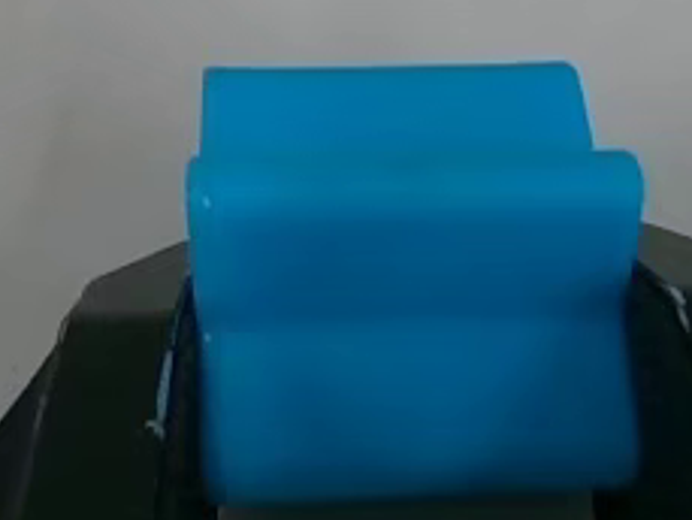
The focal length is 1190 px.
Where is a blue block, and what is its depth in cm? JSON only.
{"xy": [418, 282], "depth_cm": 7.8}
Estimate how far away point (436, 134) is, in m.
0.084
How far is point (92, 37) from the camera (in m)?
0.118
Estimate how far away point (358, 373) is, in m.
0.079
